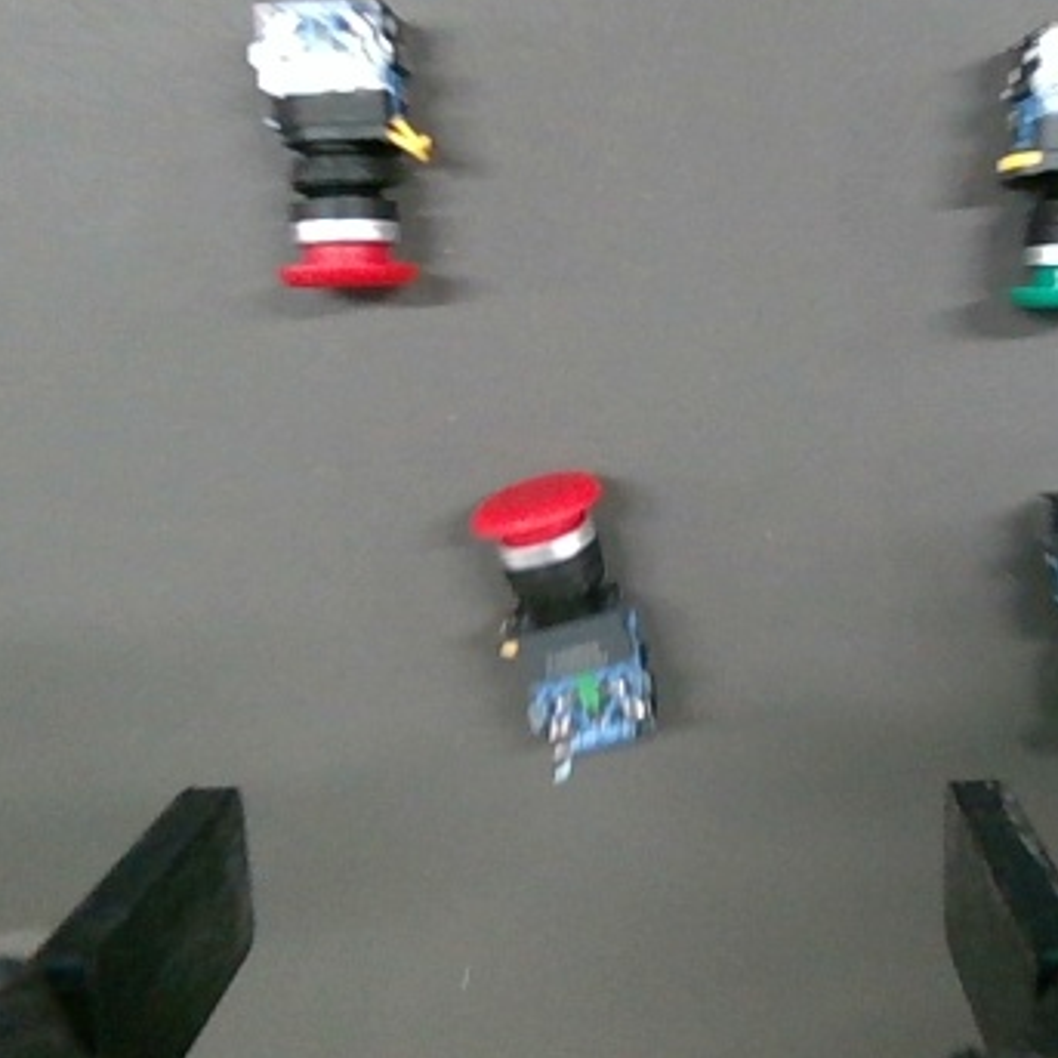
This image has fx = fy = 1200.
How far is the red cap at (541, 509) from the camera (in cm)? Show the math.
Physical span: about 3.8 cm
Opposite edges: (473, 532), (599, 490)
Span in the image = sqrt((599 - 473)^2 + (532 - 490)^2) = 133 px
Distance from the camera = focal length * physical span / span in the image = 1200 * 3.8 / 133 = 34.3 cm
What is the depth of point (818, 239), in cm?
35.6
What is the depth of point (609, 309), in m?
0.357
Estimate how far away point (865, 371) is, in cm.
36.2
